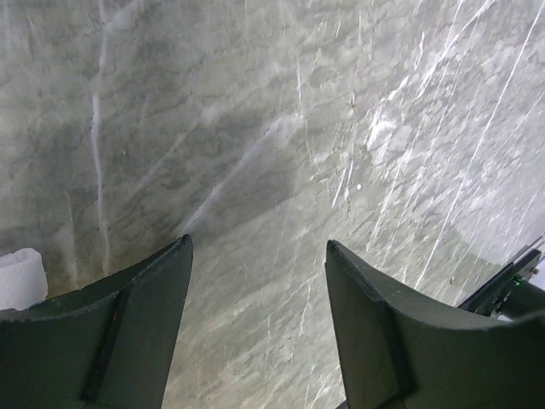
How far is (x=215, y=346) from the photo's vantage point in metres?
0.194

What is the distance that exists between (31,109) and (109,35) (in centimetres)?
3.3

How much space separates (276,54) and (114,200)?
0.089 metres

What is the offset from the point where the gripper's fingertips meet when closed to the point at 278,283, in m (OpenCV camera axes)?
(0.010, 0.029, 0.053)

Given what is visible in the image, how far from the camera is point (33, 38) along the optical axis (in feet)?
0.312

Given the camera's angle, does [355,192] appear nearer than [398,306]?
No

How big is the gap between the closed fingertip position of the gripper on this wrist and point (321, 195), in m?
0.060

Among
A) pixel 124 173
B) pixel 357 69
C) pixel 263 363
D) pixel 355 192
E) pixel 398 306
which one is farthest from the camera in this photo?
pixel 263 363

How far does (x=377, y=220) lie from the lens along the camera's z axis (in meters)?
0.237

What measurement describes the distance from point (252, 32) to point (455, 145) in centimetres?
19.7

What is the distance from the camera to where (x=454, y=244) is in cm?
33.8

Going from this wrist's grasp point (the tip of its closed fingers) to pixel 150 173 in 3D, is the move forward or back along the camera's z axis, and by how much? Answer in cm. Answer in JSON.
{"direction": "back", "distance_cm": 1.9}

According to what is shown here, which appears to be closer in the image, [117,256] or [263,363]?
[117,256]

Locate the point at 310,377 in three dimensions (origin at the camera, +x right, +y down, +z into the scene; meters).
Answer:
(0.033, 0.144, 0.278)

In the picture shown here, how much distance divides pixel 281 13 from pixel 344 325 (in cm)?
12.3

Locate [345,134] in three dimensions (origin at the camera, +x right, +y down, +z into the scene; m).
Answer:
(0.041, -0.040, 0.183)

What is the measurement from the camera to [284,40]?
14.0 cm

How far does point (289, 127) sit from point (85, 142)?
3.45 inches

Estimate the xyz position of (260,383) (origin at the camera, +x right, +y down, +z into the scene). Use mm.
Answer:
(-8, 127, 238)

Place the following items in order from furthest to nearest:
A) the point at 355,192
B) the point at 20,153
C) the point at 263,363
the point at 263,363 > the point at 355,192 > the point at 20,153

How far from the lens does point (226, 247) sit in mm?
169

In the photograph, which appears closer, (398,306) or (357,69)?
(398,306)

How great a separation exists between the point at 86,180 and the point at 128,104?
3.1 centimetres

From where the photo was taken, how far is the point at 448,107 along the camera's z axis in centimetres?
23.0

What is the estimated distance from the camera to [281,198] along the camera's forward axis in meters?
0.176

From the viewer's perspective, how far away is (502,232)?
1.364ft

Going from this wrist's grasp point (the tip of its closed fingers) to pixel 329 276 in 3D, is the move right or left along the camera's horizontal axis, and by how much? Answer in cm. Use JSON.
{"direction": "right", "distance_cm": 3.1}
